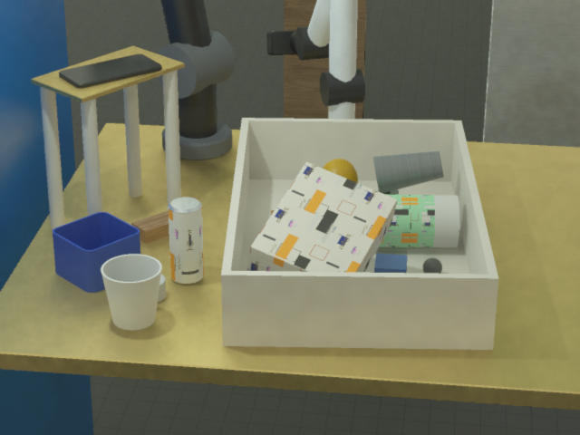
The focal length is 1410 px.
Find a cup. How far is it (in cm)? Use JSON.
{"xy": [132, 289], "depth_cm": 208.4}
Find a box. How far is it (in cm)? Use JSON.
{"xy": [323, 226], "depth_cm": 214.4}
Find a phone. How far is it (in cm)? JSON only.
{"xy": [110, 71], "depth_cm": 232.3}
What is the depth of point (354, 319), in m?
2.064
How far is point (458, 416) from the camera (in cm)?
331.8
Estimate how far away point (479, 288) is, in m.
2.037
